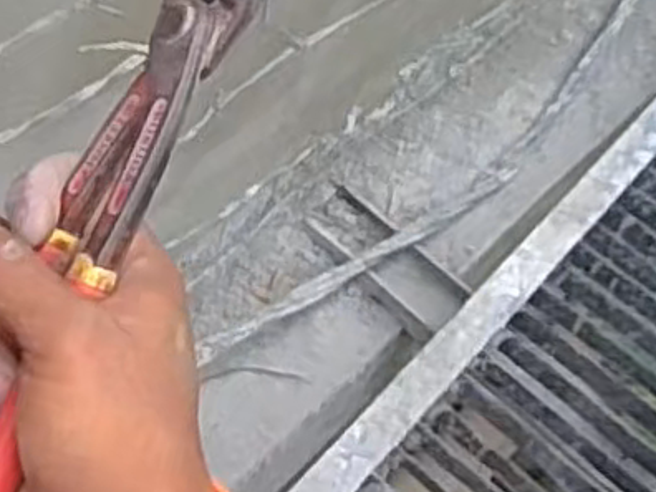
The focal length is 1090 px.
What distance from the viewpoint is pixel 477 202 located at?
51.63 inches

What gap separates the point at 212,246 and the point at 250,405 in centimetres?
17.0

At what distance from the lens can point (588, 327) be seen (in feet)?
3.557

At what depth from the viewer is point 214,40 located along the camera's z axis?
12.79 inches

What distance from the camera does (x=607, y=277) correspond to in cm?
111.6

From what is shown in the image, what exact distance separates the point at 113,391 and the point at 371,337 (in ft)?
3.061

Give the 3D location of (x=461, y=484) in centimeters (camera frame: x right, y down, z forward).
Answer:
(11.0, 20.5, 96.8)

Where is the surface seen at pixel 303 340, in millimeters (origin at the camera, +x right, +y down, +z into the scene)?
(-29, 101, 1183)

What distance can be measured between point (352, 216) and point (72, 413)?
0.990 m

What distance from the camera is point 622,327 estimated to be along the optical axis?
109.3cm

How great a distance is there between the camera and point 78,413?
279 millimetres

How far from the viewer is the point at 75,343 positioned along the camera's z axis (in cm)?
28.0

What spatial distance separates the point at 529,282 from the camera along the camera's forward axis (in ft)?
3.503

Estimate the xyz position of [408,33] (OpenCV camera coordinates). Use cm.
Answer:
(8.0, -22.5, 119.5)

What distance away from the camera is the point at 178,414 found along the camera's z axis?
301 millimetres

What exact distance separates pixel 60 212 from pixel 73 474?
89mm
